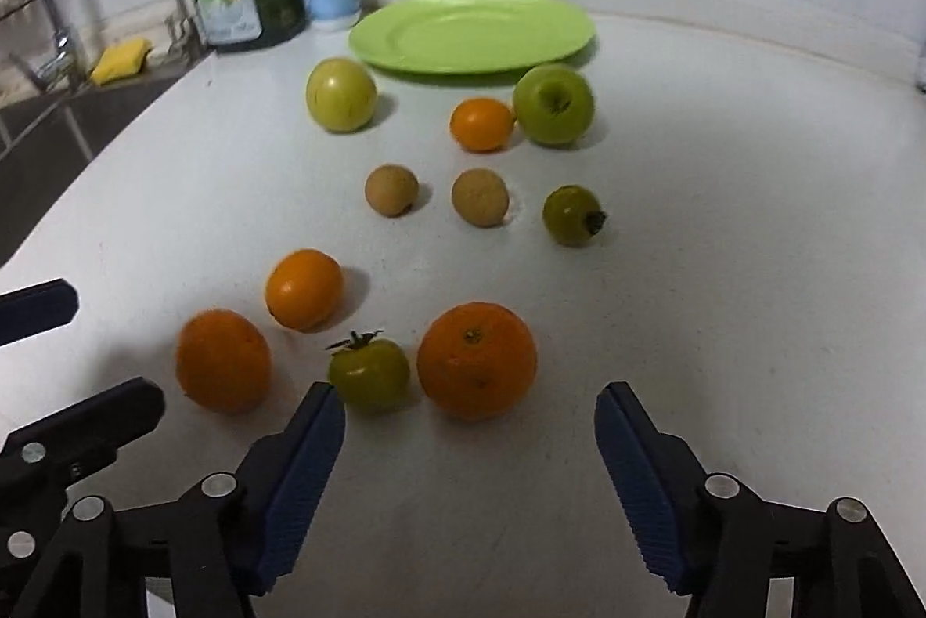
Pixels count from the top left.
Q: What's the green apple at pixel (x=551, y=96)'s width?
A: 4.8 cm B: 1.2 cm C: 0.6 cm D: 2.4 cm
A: A: 4.8 cm
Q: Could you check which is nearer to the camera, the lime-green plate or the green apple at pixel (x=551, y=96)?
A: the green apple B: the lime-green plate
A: A: the green apple
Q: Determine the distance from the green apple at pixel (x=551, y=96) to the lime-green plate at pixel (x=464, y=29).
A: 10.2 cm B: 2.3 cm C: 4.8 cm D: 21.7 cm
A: D: 21.7 cm
